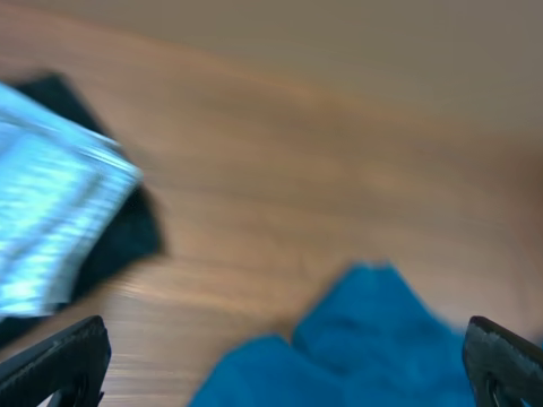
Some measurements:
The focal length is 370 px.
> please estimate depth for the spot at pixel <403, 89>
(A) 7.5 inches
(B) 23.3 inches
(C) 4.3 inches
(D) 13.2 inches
(B)
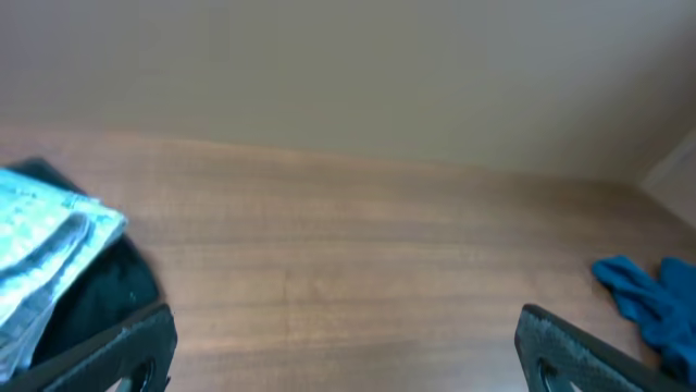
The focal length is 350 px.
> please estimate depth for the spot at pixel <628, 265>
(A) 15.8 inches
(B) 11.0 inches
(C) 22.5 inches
(C)
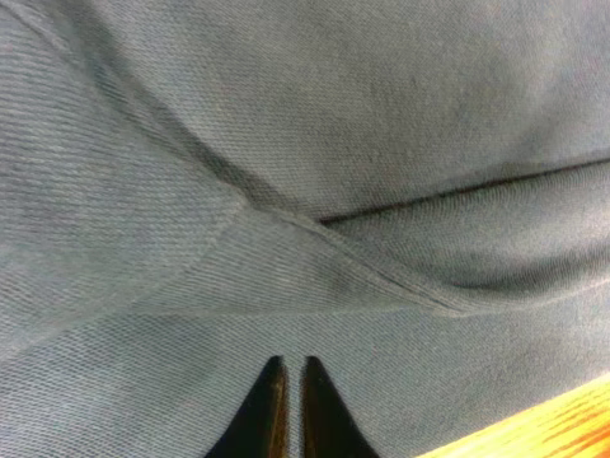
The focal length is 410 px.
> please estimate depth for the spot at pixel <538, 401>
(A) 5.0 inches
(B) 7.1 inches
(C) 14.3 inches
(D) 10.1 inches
(B)
